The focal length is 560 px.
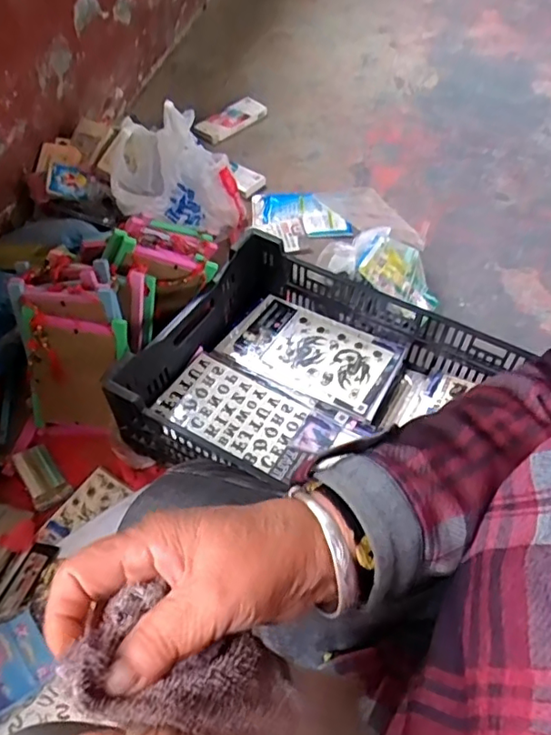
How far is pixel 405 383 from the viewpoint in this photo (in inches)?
39.88

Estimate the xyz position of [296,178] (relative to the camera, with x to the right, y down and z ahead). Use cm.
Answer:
(5.7, -50.6, 149.7)

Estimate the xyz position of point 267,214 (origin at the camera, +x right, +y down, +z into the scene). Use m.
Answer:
(-0.019, -0.368, 1.339)

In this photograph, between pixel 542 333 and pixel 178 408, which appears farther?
pixel 542 333

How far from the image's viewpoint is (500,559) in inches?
9.88

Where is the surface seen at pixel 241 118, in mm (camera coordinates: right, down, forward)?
(-100, -729, 1635)

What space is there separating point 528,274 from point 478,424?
1035 mm

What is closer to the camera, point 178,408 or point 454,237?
point 178,408

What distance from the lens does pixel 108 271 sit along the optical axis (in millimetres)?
864

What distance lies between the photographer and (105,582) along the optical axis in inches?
9.36

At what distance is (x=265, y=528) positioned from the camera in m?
0.246

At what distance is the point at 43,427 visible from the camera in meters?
0.933

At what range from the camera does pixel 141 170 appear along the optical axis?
3.745 feet

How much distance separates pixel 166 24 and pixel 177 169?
3.527 feet

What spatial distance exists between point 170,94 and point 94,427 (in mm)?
1424

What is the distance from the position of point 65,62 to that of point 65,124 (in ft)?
0.444

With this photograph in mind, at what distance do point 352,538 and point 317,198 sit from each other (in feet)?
3.865

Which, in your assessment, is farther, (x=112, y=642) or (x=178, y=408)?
(x=178, y=408)

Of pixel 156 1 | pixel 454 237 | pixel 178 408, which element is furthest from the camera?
pixel 156 1

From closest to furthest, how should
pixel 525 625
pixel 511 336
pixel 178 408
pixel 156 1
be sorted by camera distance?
pixel 525 625
pixel 178 408
pixel 511 336
pixel 156 1

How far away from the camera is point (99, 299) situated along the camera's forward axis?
82.2 cm

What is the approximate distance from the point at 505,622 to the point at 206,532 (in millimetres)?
130

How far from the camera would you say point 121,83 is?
163.3cm
